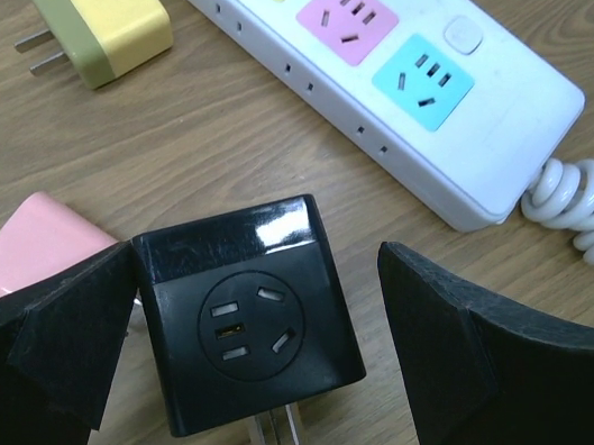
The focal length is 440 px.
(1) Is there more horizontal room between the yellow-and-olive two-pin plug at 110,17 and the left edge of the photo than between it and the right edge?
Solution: No.
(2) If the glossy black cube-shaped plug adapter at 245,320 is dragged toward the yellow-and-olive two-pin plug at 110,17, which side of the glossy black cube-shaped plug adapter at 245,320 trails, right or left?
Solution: Right.
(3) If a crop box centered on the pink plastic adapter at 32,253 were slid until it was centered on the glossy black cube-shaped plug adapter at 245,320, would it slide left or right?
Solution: Right.
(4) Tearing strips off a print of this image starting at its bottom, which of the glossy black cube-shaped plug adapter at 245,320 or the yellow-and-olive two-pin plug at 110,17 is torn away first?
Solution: The glossy black cube-shaped plug adapter.
